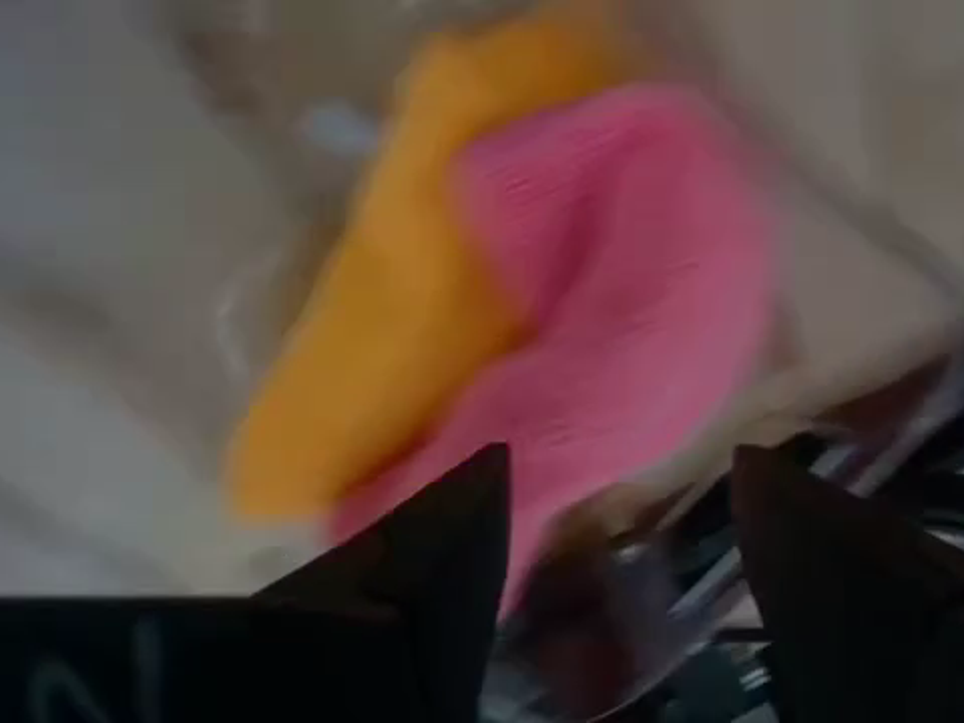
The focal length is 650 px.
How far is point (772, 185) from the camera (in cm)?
23.0
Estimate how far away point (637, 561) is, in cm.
30.8
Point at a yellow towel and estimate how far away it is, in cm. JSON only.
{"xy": [406, 320], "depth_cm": 17.5}
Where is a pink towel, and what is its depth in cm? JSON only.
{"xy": [613, 209], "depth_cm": 17.3}
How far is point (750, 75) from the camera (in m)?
0.205
